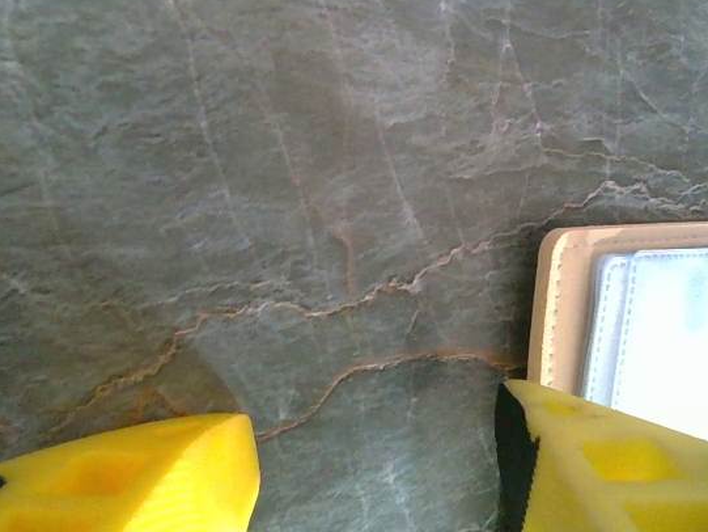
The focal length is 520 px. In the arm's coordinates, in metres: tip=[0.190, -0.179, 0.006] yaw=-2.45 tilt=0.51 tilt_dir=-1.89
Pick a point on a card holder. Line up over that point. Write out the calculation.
Card holder: pixel (554, 296)
Spot straight below the gripper: (367, 401)
Error right in the picture ≈ 0.036 m
Error up in the picture ≈ 0.018 m
Picture right, in the arm's axes = (cos(yaw), sin(yaw)) = (cos(-2.45), sin(-2.45)) = (-0.770, -0.638)
Picture up, in the arm's axes = (-sin(yaw), cos(yaw)) = (0.638, -0.770)
Move = error right · picture right + error up · picture up = 0.036 · (-0.770, -0.638) + 0.018 · (0.638, -0.770) = (-0.016, -0.037) m
Goal = tip + move = (0.190, -0.179) + (-0.016, -0.037) = (0.174, -0.216) m
Distance to move = √((-0.016)² + (-0.037)²) = 0.040 m
Already lined up (within 0.02 m)? 0.040 ≥ 0.02, so no
